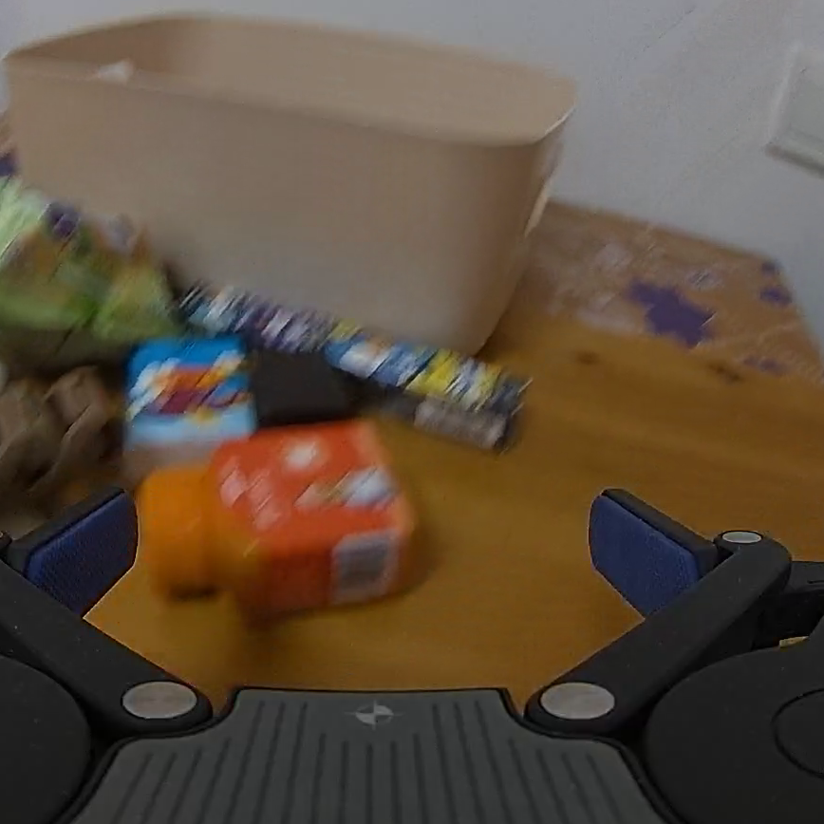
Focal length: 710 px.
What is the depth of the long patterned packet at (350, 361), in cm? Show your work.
Real size ~ 15.5 cm
Edge pixels: (180, 307), (516, 415)
Apparent size = sqrt((516 - 180)**2 + (415 - 307)**2) = 353 px
Distance = focal length * real size / apparent size = 710 * 15.5 / 353 = 31.2 cm
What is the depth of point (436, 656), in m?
0.20
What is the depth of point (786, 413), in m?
0.34
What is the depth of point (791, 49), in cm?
44.9
